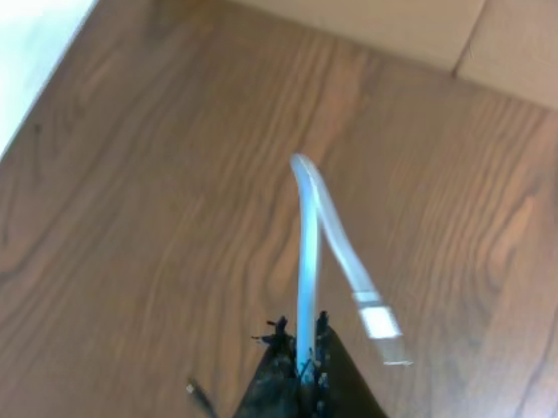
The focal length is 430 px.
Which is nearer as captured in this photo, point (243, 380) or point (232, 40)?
point (243, 380)

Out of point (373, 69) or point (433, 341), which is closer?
point (433, 341)

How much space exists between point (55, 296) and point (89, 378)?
3.58 inches

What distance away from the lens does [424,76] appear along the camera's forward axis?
0.439 meters

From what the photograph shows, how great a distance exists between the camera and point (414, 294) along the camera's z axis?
389 millimetres

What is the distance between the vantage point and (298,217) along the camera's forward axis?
0.423 metres

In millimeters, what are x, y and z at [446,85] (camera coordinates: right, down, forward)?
(171, -125, 433)

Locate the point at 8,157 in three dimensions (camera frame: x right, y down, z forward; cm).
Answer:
(-30.2, -5.7, 49.1)

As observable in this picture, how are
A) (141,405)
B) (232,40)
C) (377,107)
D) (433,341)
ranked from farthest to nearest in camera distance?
(232,40), (377,107), (141,405), (433,341)

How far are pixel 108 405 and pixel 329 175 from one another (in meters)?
0.304

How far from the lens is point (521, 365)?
0.362 metres

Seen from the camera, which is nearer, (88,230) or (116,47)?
(88,230)

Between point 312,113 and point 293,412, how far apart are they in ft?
1.336

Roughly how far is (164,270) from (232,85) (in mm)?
208

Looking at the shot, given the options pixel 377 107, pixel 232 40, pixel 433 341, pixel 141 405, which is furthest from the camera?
pixel 232 40

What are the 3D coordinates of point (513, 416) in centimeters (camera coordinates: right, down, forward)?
(19.8, 17.5, 35.4)

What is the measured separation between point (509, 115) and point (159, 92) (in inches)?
14.43

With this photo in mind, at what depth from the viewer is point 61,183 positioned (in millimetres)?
473

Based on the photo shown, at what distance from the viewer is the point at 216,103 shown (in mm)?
468

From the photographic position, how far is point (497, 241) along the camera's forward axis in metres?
0.389

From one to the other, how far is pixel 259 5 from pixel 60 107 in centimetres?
25.1

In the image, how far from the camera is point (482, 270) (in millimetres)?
385

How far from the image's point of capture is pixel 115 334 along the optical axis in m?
0.424
